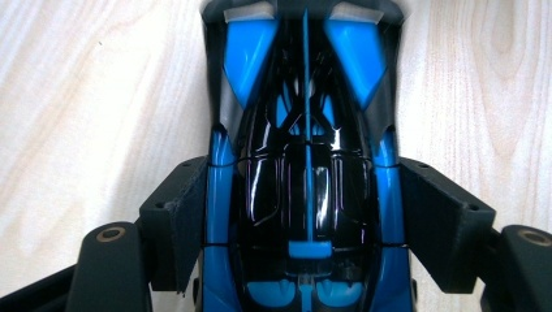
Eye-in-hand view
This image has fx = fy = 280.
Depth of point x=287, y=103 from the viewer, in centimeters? 7.9
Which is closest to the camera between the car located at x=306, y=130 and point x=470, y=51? car located at x=306, y=130
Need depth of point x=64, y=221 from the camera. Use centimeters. 11.2
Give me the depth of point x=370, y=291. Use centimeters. 7.3
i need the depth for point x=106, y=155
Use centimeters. 11.8
